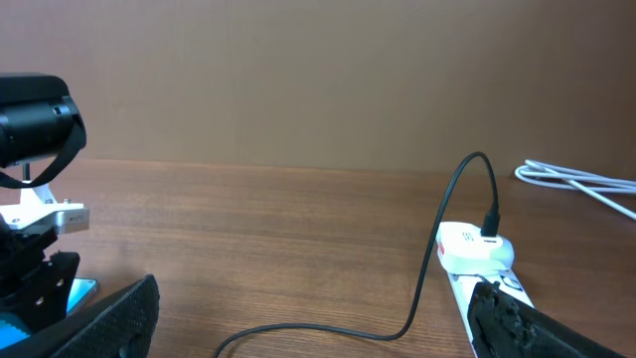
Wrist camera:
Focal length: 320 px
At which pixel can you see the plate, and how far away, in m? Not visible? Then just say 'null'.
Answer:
null
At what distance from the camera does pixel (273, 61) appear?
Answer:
~0.565m
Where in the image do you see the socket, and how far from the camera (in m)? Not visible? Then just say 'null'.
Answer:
(477, 249), 0.324m
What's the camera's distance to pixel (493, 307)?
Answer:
~0.083m
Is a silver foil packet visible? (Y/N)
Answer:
N
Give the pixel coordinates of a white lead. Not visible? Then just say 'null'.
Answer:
(576, 180)
